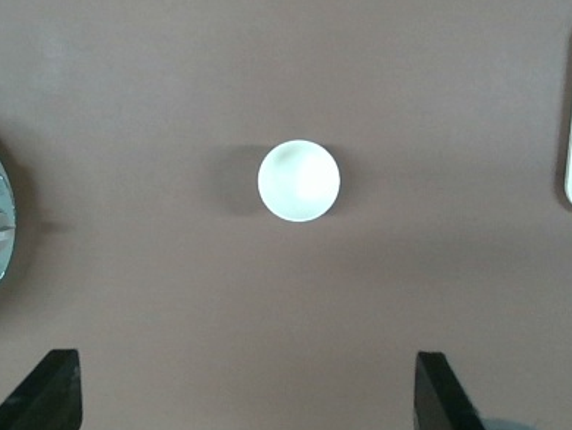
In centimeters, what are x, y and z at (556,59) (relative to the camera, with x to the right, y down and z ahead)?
(29.9, -17.2, 61.4)

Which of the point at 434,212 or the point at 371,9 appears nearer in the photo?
the point at 371,9

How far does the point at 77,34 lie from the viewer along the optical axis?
58.2 centimetres

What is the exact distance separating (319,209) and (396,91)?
173 millimetres

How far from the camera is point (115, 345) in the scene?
638 mm

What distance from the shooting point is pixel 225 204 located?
0.619 m

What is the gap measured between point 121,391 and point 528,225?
492 mm

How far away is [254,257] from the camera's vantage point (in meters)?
0.631

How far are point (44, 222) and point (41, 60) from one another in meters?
0.172

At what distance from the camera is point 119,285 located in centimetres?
62.7

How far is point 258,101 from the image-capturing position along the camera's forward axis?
0.604 m

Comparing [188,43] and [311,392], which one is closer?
[188,43]

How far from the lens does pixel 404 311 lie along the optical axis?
0.650 meters

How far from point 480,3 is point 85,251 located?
506mm

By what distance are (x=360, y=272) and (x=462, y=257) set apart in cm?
11.7

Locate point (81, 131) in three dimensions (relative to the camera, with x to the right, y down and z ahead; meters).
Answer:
(-0.218, -0.089, 0.598)

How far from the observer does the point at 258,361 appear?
65.0 cm

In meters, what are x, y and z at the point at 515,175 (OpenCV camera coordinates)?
(0.256, -0.045, 0.632)

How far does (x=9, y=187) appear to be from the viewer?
0.570m

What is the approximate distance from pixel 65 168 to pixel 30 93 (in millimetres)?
87

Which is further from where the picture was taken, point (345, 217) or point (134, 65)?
point (345, 217)
